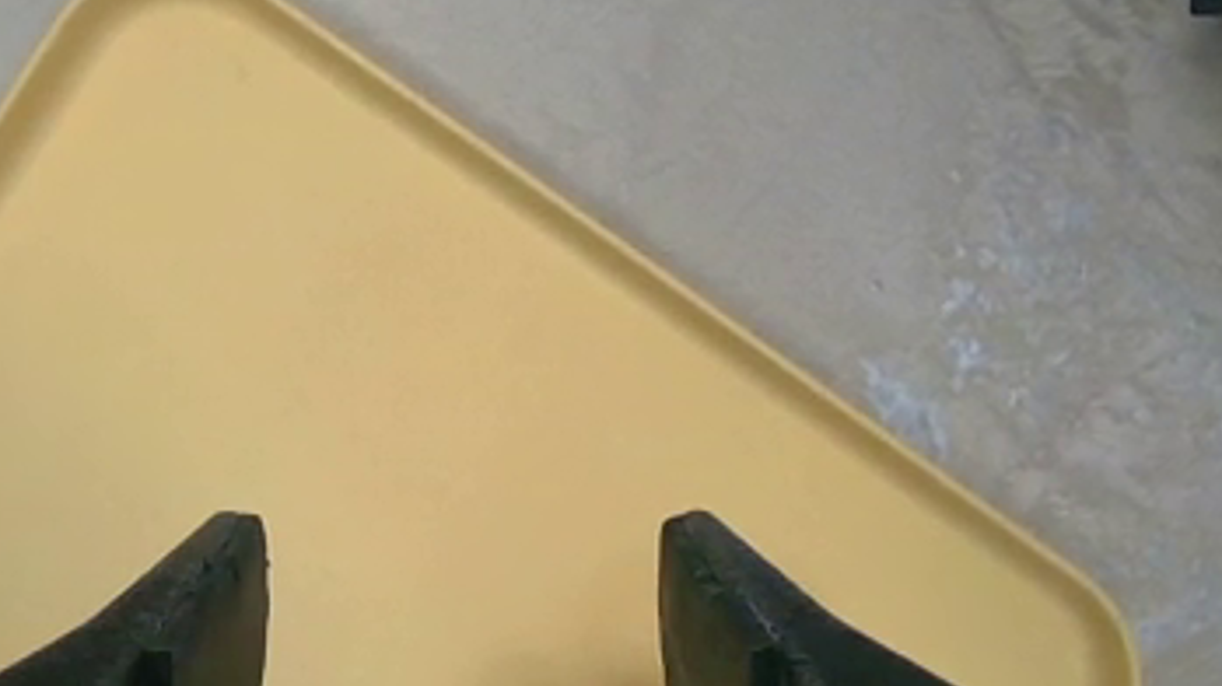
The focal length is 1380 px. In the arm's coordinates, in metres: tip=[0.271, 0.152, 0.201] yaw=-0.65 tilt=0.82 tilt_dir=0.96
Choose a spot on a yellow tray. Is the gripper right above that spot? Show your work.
Yellow tray: at (218, 274)
Going straight down, the gripper lands at: (504, 397)
Offset right in the picture ≈ -0.070 m
Offset up in the picture ≈ 0.031 m
Picture right, in the arm's axes = (cos(yaw), sin(yaw)) = (cos(-0.65), sin(-0.65)) = (0.796, -0.605)
Picture up, in the arm's axes = (-sin(yaw), cos(yaw)) = (0.605, 0.796)
Move = offset right * picture right + offset up * picture up = -0.070 * (0.796, -0.605) + 0.031 * (0.605, 0.796) = (-0.037, 0.067) m
New position = tip + move = (0.271, 0.152) + (-0.037, 0.067) = (0.234, 0.219) m
Distance to move = sqrt((-0.037)^2 + 0.067^2) = 0.077 m
Lined up (within 0.02 m)? 0.077 >= 0.02, so no
